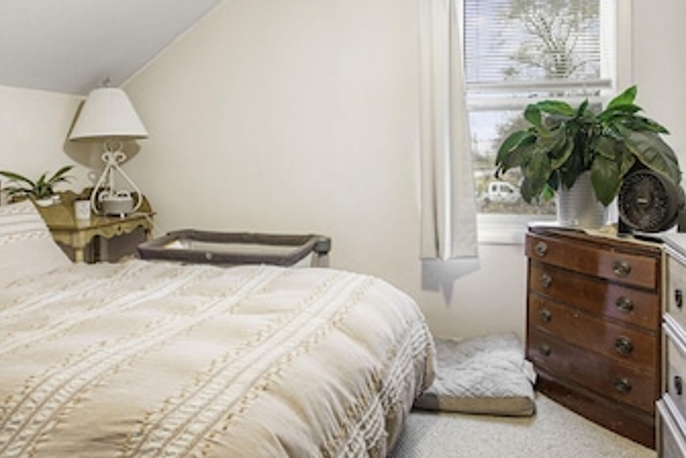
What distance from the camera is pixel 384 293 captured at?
255 cm

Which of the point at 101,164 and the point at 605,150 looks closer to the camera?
the point at 605,150

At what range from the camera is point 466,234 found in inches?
136

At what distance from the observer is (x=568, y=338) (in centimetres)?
286

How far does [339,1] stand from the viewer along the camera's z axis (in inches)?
140

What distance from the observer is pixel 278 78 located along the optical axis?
12.2ft

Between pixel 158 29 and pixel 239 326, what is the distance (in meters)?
2.39

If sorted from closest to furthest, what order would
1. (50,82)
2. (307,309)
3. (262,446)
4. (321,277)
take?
(262,446), (307,309), (321,277), (50,82)

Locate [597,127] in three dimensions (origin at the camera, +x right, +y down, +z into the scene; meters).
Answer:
(1.11, -0.45, 2.72)

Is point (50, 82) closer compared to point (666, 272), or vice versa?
point (666, 272)

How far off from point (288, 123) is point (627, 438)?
2363 mm

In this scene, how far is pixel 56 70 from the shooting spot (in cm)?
334

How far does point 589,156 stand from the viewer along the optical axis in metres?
2.74

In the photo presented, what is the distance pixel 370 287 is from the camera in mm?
2543

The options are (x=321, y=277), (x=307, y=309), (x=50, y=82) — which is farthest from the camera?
(x=50, y=82)

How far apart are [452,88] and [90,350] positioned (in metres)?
2.40

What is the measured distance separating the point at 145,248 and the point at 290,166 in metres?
1.01

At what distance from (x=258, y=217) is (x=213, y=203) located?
1.05 ft

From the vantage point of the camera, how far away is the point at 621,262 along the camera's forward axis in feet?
8.28

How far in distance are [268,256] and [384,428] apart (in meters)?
1.39

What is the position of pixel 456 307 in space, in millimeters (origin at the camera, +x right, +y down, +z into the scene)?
(645, 437, 3655)

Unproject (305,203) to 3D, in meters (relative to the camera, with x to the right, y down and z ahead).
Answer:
(-0.24, -0.17, 3.79)

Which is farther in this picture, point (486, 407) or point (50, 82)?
point (50, 82)
